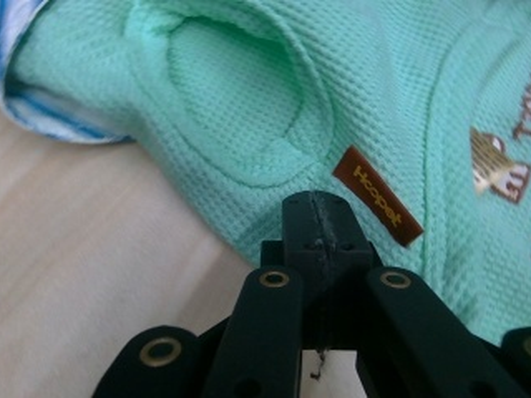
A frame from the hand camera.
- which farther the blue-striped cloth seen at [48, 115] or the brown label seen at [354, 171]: blue-striped cloth
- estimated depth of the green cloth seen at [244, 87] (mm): 106
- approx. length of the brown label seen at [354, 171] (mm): 28
